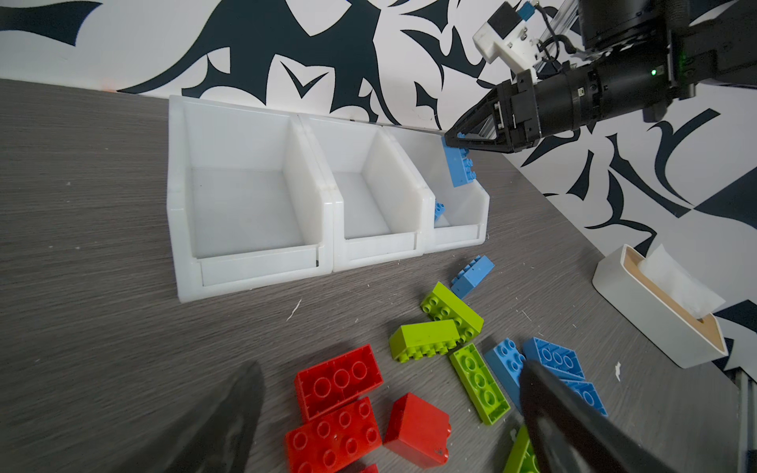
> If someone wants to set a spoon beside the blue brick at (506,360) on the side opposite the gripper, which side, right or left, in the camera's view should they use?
Right.
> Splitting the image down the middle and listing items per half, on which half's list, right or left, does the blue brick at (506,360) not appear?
Left.
